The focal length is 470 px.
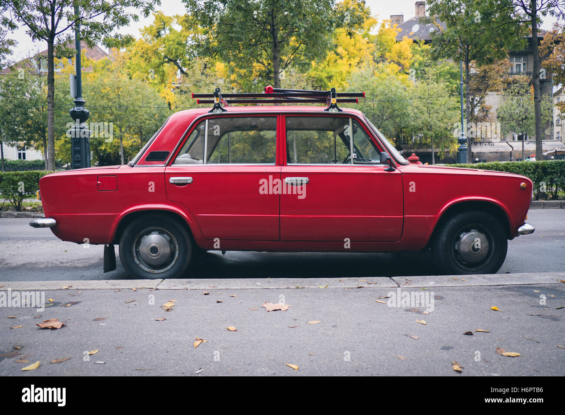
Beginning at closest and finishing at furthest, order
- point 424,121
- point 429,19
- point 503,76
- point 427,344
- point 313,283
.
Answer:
point 427,344
point 313,283
point 429,19
point 424,121
point 503,76

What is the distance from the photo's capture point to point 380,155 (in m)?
4.93

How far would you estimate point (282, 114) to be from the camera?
5.01m

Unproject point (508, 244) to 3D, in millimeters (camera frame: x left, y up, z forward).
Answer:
(-3619, -587, 7492)

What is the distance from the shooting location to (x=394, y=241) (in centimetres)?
488

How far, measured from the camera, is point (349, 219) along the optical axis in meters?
4.80

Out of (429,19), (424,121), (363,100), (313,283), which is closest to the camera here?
(313,283)

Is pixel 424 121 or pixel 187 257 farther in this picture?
pixel 424 121

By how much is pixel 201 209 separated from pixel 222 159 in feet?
1.95

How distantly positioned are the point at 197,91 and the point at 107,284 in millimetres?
27518

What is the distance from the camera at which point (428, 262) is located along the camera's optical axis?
5.92 metres

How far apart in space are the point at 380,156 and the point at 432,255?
1212 mm

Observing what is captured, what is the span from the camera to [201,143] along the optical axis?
16.5 ft

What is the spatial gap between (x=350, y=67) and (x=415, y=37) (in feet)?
80.8

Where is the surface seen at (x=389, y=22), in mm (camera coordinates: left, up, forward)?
(-7891, 13622, 34500)

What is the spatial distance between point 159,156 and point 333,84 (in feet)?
83.0

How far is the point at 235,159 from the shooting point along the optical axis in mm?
4992

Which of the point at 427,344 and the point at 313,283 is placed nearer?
the point at 427,344

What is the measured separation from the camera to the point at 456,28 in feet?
66.1

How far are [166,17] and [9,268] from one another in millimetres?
36865

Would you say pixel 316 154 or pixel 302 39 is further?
pixel 302 39

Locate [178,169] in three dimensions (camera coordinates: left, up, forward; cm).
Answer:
(109, 40, 491)

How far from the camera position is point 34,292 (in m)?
4.29
